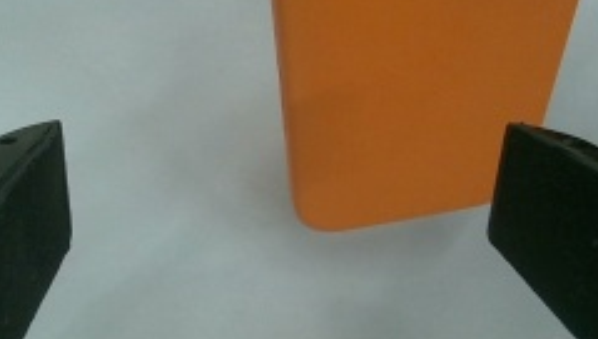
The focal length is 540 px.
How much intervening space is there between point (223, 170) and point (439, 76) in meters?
0.092

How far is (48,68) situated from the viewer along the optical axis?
0.190 meters

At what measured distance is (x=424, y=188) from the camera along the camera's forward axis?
0.570 feet

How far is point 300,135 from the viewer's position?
151mm

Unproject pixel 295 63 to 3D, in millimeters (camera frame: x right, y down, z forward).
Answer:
(-1, -26, 135)

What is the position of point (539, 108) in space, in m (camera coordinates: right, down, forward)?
(0.066, -0.017, 0.161)

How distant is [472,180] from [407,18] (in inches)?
2.49

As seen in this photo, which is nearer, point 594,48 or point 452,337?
point 452,337

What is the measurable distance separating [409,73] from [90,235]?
0.366 ft

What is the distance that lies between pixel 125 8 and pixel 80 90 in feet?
0.151

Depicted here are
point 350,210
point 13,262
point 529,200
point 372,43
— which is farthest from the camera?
point 350,210

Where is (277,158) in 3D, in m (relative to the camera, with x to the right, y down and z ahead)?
(-0.009, -0.005, 0.219)

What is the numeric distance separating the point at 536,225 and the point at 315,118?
0.220 feet

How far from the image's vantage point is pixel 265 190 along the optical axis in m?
0.210

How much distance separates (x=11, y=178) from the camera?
0.238 ft

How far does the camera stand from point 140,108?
201mm

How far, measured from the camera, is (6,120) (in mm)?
175

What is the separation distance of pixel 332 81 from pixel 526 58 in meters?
0.052

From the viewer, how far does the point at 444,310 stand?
225 millimetres

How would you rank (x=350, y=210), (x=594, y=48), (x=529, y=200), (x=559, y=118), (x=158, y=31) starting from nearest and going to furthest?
(x=529, y=200) < (x=350, y=210) < (x=158, y=31) < (x=559, y=118) < (x=594, y=48)

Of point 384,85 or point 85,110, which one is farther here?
point 85,110

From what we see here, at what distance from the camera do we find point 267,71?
0.236 m

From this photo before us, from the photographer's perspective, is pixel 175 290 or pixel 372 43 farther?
pixel 175 290
